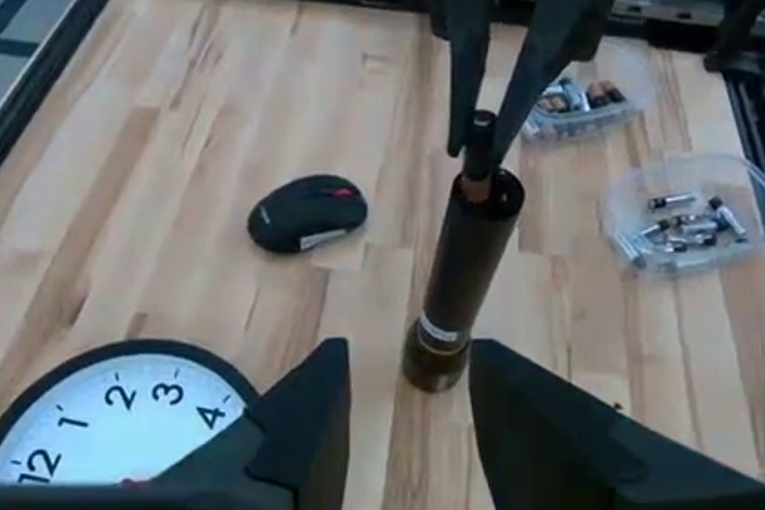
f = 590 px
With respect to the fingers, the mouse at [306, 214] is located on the left.
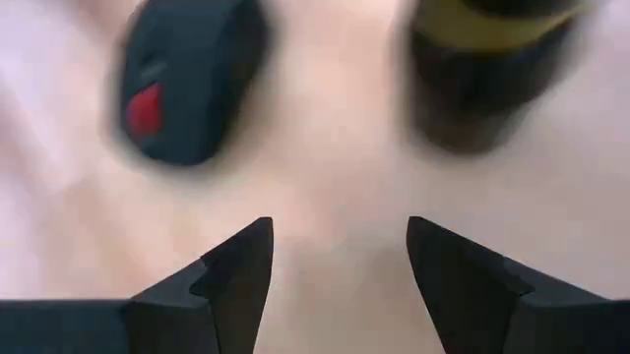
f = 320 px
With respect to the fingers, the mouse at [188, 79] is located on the left.
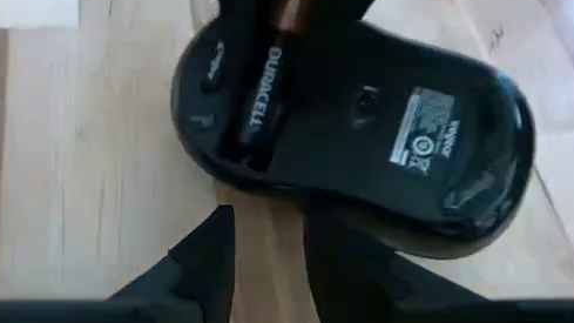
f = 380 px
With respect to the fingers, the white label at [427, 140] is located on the right.
